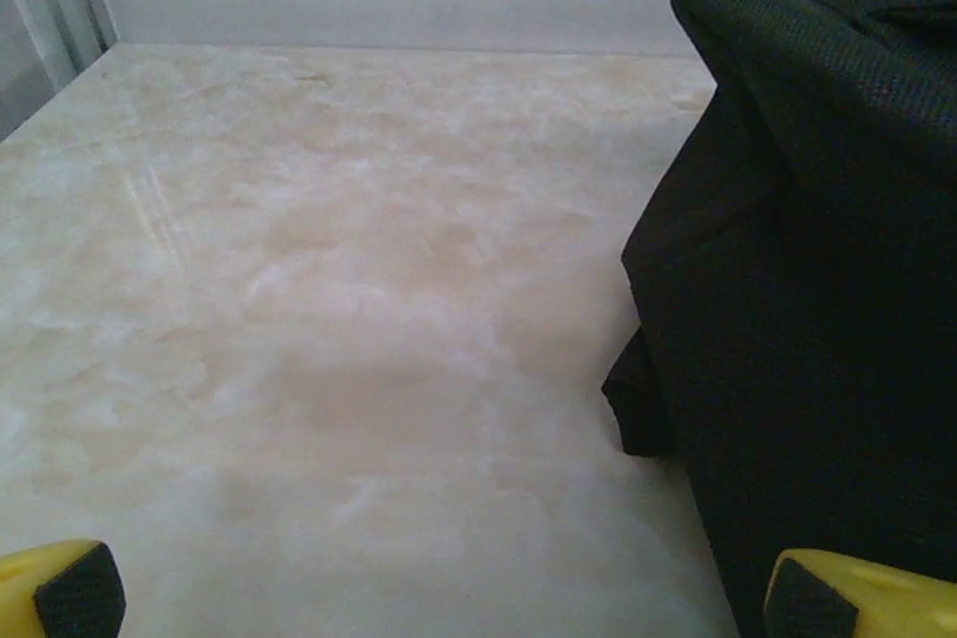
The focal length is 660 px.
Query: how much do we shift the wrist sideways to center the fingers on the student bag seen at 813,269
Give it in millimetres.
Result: Right: 74mm
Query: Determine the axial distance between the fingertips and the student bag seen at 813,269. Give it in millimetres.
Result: 54mm
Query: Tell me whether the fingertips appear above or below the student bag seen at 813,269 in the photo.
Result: Below
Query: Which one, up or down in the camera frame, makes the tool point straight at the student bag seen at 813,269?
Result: Up
